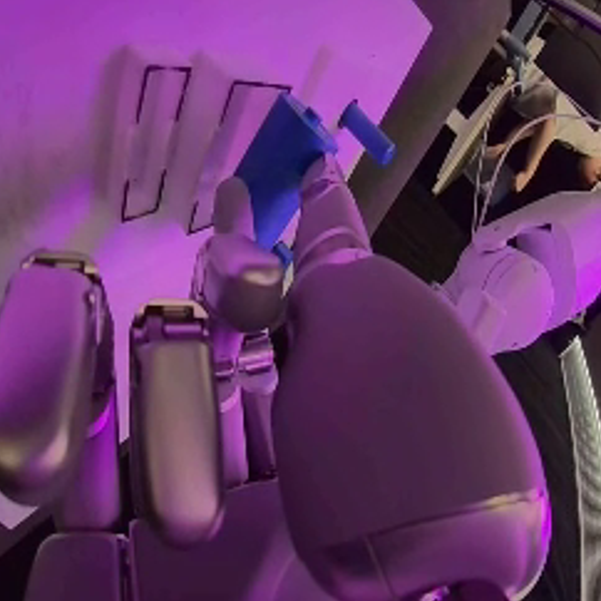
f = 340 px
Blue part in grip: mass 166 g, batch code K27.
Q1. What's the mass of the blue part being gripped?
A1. 166 g

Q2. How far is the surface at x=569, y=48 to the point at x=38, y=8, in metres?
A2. 1.6

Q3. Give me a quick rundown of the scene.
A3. A metallic robot hand is pinching a blue part over a pale surface with black outlines, all under strong purple light. A small blue cylindrical piece sticks out near the held part. At the upper right there's a person's arm, some cables and part of a white robot arm.

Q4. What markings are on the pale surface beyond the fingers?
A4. It has thin black lines forming partial rectangular outlines.

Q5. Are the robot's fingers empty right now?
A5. No, a blue part is held between the thumb and a finger.

